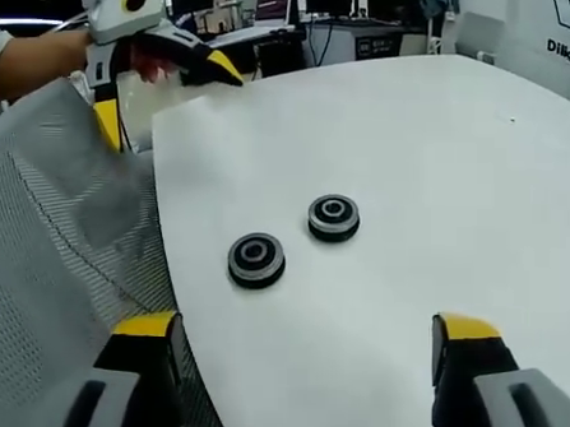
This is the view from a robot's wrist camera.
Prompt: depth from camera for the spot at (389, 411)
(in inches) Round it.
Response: 5 in

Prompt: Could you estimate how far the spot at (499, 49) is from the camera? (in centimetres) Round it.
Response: 131 cm

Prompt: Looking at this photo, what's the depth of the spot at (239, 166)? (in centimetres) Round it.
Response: 32 cm

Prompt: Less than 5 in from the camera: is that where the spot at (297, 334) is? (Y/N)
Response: N

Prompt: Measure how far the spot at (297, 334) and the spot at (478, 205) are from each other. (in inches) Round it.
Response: 8 in

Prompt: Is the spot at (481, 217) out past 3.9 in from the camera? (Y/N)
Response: Y

